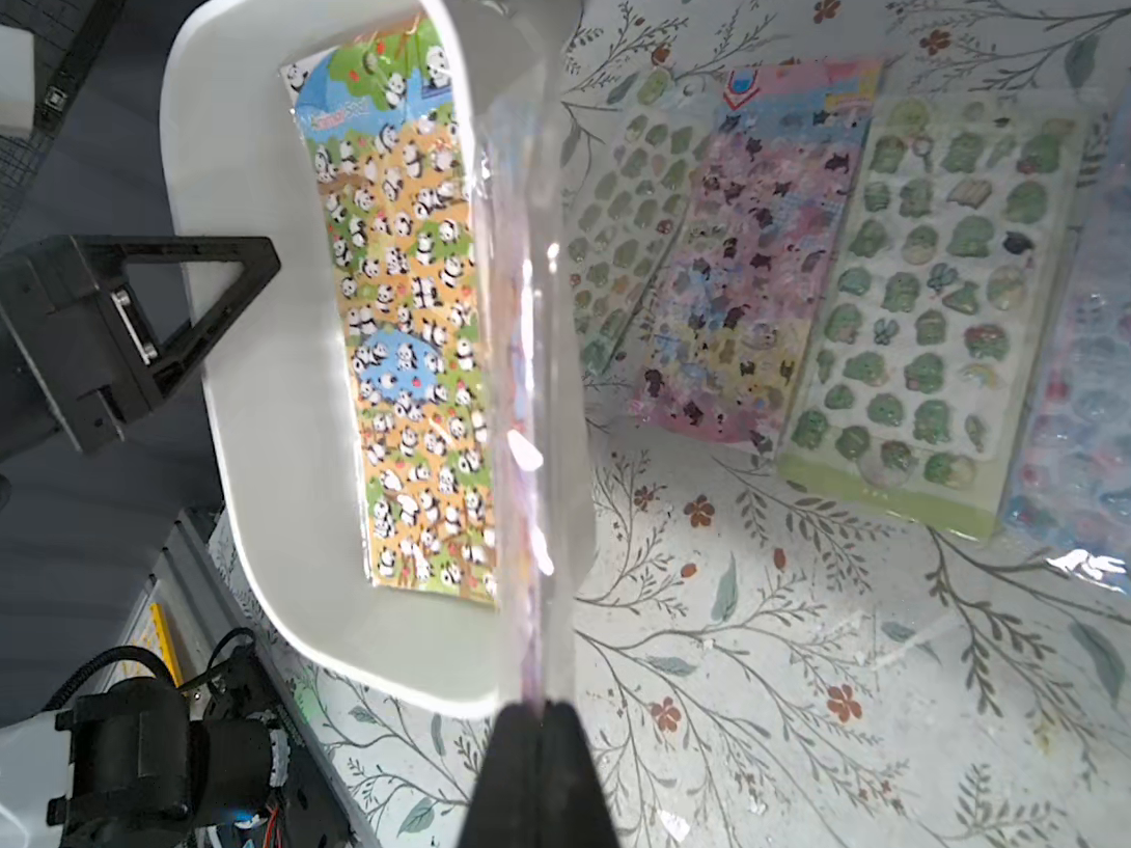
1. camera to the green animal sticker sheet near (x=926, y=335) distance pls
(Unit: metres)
Maybe 0.330 metres.
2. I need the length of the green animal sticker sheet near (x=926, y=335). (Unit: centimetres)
About 19.8 centimetres, I think.
